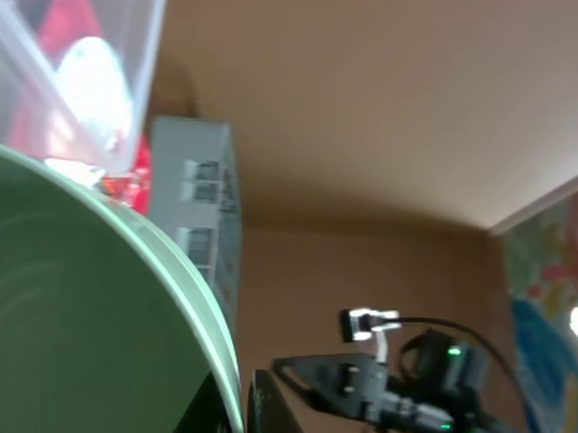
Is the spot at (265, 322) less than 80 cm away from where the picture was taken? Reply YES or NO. NO
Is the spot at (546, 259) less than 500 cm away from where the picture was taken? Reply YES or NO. YES
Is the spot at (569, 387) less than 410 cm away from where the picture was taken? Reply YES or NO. YES
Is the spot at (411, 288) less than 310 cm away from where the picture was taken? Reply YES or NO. YES
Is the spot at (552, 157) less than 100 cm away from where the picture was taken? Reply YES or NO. YES
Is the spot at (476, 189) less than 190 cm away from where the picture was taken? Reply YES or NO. YES
